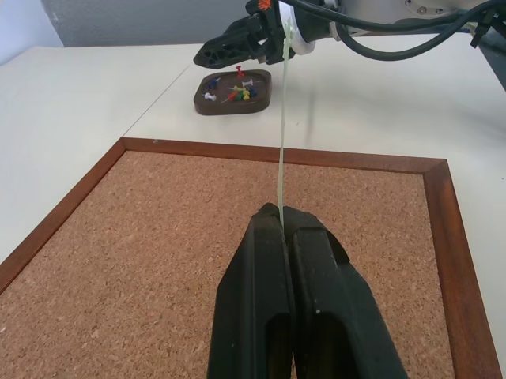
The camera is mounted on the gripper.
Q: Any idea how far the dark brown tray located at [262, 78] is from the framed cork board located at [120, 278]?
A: 28.0 centimetres
